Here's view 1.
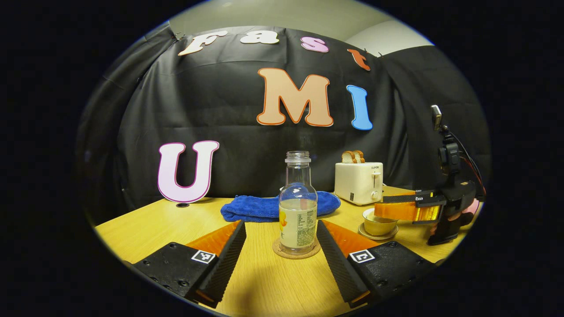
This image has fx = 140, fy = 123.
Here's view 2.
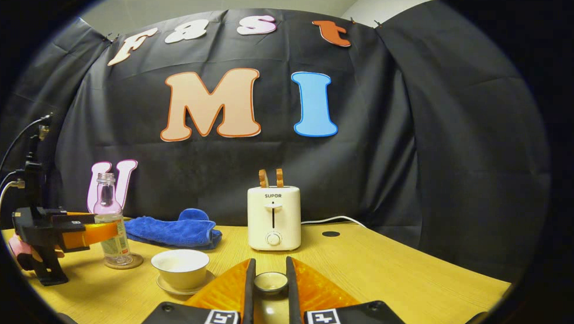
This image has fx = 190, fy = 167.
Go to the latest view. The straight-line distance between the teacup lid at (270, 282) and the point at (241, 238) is 44.8 cm.
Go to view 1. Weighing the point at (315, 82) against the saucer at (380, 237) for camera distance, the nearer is the saucer at (380, 237).
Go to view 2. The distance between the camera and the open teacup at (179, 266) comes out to 21.3 cm.
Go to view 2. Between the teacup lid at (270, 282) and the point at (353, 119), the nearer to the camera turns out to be the teacup lid at (270, 282).
